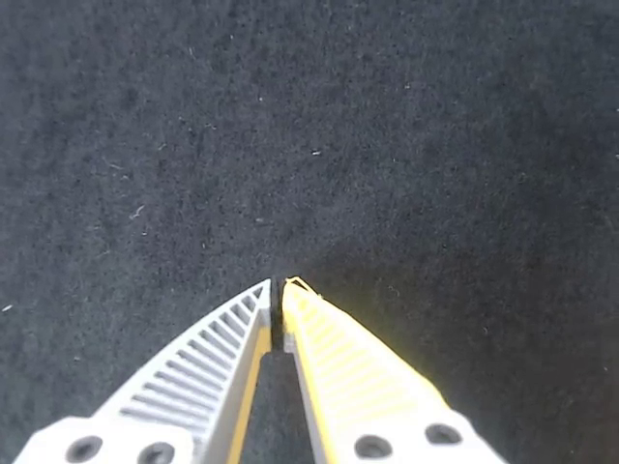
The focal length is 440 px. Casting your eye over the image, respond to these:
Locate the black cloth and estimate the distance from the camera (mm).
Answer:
(387, 146), 151 mm

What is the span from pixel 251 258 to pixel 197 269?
1.8cm

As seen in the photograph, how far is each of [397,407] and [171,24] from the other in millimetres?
139

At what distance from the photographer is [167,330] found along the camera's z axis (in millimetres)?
146

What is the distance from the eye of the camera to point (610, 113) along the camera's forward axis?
5.98 inches

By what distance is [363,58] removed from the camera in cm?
15.2

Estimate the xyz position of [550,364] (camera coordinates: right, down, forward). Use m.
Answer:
(0.084, 0.046, 0.147)

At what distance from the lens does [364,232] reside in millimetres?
149

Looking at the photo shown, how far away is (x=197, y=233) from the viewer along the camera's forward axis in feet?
0.487

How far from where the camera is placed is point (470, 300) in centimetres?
14.8

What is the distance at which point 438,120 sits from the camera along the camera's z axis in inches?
5.96

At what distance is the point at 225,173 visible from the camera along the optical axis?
0.150m

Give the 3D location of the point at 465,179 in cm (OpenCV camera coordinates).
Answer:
(5.7, -1.6, 15.0)

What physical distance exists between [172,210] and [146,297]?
30 millimetres

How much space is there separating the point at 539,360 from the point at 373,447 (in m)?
0.100
